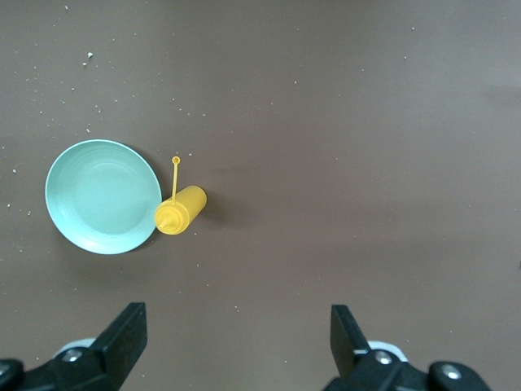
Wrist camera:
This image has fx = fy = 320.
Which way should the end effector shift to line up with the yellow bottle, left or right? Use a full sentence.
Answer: To bring the tool in line with the yellow bottle, nudge it left.
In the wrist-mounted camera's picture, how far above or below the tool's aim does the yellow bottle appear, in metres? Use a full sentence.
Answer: Measured in the wrist cam image, the yellow bottle's vertical distance from the end effector's aim line is 0.013 m up.
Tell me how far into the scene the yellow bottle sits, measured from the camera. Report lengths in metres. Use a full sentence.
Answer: Seen from the camera, the yellow bottle lies at a depth of 0.407 m.
